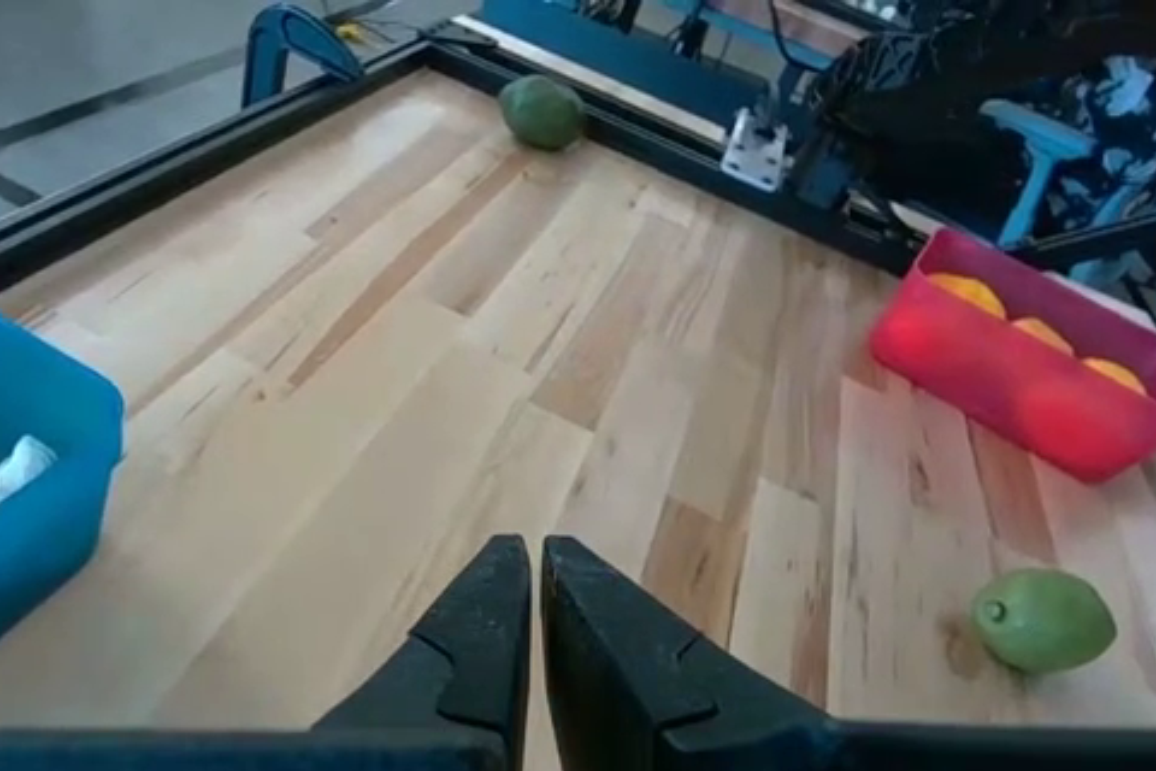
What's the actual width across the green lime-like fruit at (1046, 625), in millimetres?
52 millimetres

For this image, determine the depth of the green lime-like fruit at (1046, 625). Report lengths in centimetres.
34.2 centimetres

